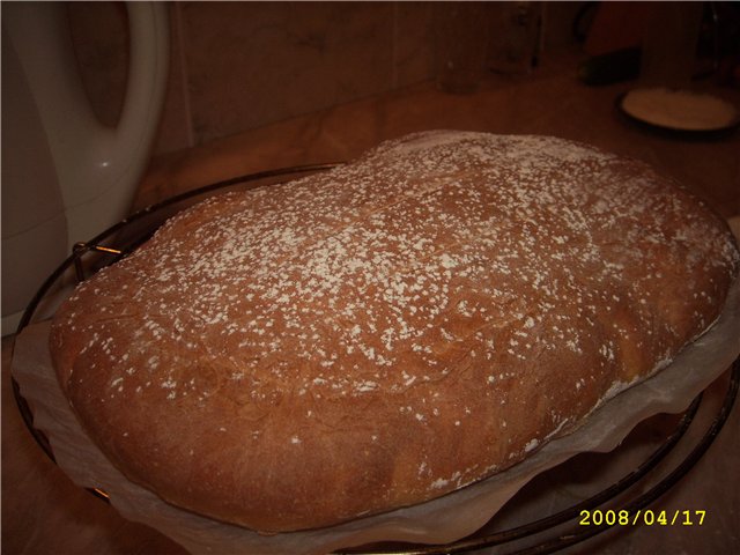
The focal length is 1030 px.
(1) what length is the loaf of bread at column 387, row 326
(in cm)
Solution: 30.0 cm
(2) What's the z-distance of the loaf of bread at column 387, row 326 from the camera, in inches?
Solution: 17.4 in
